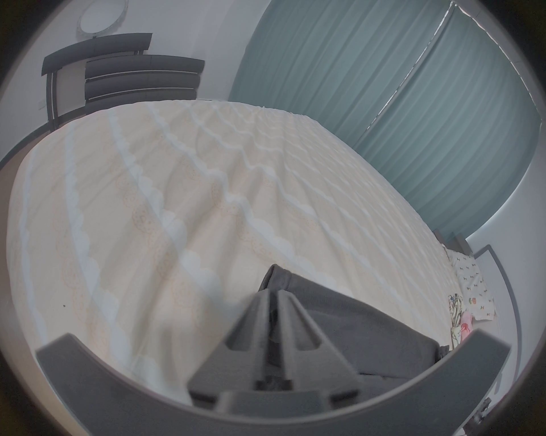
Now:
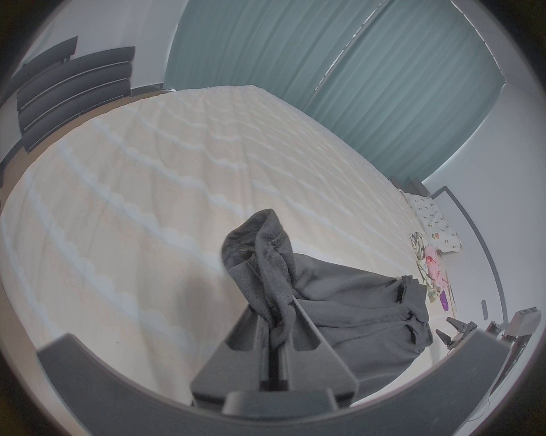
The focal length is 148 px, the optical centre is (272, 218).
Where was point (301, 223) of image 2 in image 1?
[334, 256]
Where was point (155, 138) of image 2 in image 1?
[198, 132]
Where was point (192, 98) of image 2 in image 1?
[245, 111]
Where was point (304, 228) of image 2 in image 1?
[336, 263]
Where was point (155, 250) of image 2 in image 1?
[145, 229]
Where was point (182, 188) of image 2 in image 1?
[205, 178]
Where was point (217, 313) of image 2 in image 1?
[180, 334]
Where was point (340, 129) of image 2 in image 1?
[388, 172]
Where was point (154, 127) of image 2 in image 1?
[201, 123]
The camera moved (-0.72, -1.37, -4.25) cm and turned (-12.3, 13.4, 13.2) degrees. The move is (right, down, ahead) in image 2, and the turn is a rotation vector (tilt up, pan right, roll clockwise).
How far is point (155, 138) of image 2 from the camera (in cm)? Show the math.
Same point in image 1: (198, 132)
Lens distortion: too large to triangulate
Depth by eye: about 17.8 cm
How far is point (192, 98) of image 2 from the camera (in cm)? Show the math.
Same point in image 1: (245, 111)
Lens distortion: too large to triangulate
Depth by eye: about 30.5 cm
